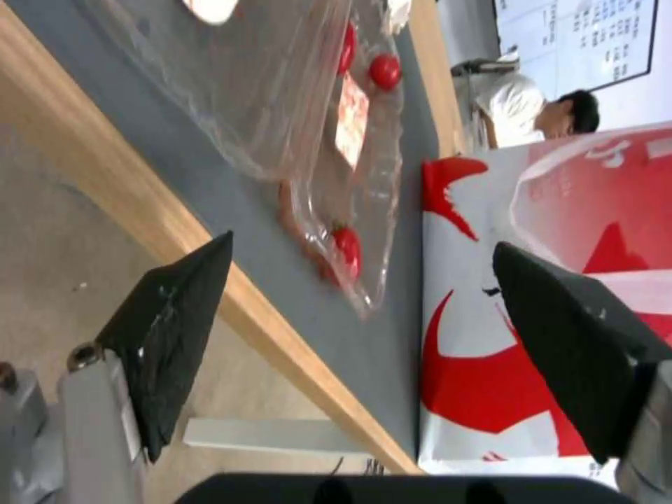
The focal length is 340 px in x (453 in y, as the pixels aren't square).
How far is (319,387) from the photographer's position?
0.694 ft

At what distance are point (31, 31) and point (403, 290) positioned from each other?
0.297 meters

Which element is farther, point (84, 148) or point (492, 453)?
point (492, 453)

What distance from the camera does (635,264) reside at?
0.249 metres

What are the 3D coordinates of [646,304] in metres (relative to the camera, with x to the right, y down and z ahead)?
(0.210, 0.026, 0.227)

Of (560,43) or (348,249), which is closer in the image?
(348,249)

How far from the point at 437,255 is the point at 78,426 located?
0.360 m

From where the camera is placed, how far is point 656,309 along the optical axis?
22.4 cm

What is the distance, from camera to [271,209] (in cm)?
18.1

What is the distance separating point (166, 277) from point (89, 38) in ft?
0.233

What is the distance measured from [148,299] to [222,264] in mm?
32

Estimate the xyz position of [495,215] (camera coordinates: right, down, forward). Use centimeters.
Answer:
(16.3, -2.9, 34.7)

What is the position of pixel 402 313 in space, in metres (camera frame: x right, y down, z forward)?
(0.065, 0.044, 0.331)

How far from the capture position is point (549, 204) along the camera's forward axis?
0.307 m

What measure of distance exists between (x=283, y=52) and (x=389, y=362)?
0.200 m

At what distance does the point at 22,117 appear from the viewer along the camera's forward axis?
10.2 cm

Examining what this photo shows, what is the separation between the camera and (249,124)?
17.0cm

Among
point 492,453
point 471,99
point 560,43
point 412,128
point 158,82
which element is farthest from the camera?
point 560,43

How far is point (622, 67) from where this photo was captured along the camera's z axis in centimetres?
260.1

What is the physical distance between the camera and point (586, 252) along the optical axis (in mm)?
273

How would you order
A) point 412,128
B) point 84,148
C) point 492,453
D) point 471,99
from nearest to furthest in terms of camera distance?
1. point 84,148
2. point 492,453
3. point 412,128
4. point 471,99

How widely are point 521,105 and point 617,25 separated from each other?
4.055 ft

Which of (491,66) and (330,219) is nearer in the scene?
(330,219)
